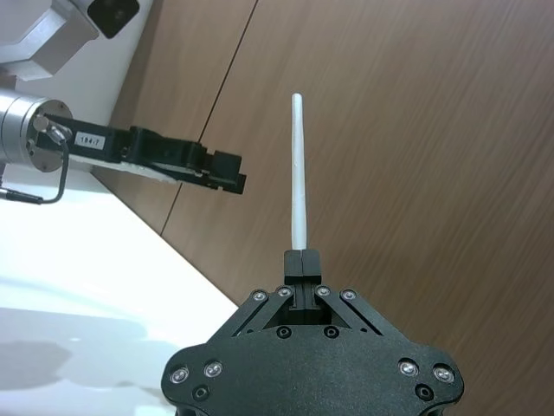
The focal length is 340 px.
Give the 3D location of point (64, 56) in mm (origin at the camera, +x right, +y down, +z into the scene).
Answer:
(-179, -126, 281)

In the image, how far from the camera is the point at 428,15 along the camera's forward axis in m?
0.505

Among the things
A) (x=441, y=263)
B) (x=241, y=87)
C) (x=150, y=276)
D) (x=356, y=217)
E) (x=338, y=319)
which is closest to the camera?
(x=338, y=319)

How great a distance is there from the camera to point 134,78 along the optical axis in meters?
1.046

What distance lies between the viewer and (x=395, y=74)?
51.8cm

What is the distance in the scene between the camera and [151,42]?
1.015 metres

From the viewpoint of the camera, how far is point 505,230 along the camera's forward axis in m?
0.404

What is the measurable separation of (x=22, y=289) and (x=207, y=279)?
33.5 cm

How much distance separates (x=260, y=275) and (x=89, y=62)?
853mm

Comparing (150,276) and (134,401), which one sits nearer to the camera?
(134,401)

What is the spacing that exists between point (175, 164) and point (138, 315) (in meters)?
0.350

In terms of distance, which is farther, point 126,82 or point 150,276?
point 126,82

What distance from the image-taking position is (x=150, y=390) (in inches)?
14.71

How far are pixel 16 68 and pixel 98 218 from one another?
0.550 metres

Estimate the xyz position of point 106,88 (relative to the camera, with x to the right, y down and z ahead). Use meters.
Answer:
(-0.546, -0.376, 1.067)

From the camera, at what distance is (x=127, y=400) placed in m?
0.349

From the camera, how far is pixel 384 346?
111 millimetres

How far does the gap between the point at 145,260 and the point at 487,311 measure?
1.913 ft

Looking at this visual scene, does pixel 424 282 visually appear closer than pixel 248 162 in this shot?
Yes

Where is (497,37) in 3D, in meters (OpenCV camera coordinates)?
(0.287, -0.223, 0.442)

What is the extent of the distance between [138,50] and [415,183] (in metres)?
0.967

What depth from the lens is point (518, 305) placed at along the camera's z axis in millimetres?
385

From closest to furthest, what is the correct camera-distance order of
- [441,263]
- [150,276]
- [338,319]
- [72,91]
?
1. [338,319]
2. [441,263]
3. [150,276]
4. [72,91]
